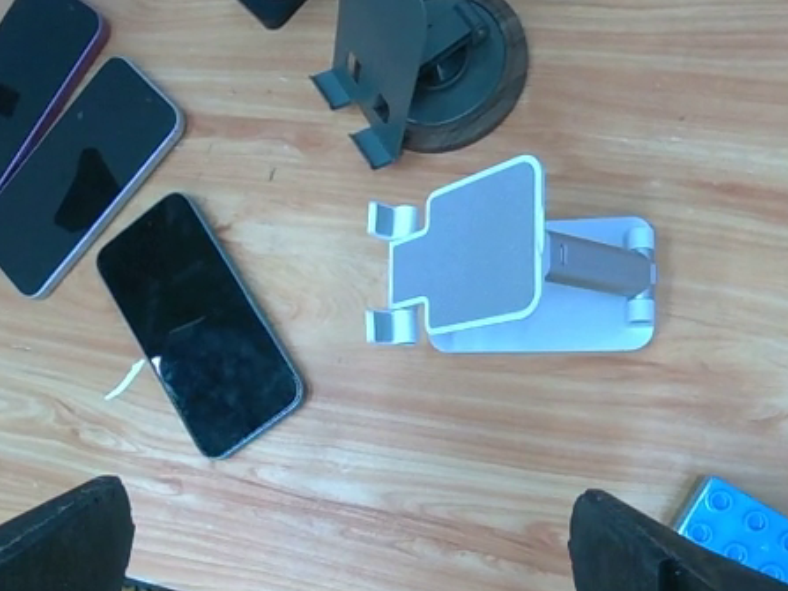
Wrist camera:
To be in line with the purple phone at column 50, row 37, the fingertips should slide 7.8 inches left.
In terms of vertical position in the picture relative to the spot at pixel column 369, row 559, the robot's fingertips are further up.
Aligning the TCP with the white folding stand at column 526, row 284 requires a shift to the right.
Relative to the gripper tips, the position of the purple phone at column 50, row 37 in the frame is higher.
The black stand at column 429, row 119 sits 15.5 inches from the camera.
